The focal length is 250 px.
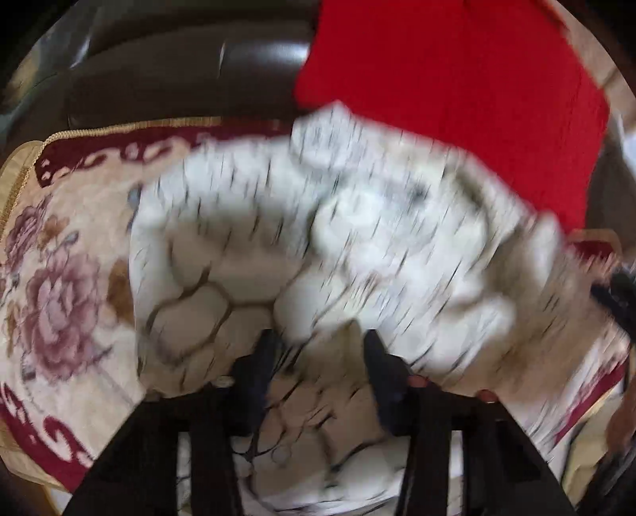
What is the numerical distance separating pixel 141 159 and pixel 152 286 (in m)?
0.198

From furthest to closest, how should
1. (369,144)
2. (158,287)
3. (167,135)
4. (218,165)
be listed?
(167,135) → (369,144) → (218,165) → (158,287)

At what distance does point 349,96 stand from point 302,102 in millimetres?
64

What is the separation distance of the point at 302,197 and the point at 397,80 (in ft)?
0.884

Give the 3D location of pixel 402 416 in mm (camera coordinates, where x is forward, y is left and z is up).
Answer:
(67, -28, -48)

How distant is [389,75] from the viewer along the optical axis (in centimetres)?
24.7

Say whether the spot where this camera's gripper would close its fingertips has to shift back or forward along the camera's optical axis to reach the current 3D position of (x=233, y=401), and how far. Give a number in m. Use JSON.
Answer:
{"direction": "back", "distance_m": 0.062}

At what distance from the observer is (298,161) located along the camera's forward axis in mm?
164

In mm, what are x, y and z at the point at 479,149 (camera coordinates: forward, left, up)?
(318, -287, 217)

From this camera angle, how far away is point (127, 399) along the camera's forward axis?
4.60 inches

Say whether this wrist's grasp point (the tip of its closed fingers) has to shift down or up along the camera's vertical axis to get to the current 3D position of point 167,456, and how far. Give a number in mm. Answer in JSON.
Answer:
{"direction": "down", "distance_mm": 19}

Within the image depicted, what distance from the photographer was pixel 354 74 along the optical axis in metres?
0.243

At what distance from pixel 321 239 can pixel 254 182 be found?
0.060 metres

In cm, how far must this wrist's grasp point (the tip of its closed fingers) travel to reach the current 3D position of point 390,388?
6.1

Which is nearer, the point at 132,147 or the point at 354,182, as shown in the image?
the point at 354,182

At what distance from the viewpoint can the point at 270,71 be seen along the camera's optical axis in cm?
23.6

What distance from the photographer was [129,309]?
14.5cm

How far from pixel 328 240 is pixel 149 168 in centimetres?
21.7

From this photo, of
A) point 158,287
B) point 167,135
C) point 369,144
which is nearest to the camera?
point 158,287

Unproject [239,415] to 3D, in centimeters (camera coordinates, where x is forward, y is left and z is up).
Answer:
(6.5, 2.5, -4.6)

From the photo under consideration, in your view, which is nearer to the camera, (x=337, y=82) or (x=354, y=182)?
(x=354, y=182)

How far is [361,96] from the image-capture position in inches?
10.36

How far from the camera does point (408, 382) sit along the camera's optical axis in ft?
0.245

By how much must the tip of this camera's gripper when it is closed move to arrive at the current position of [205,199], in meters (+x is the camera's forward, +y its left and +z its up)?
(0.015, 0.074, 0.084)

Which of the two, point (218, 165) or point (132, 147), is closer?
point (218, 165)

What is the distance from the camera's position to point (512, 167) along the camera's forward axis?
0.332 metres

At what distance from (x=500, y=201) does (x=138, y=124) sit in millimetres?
495
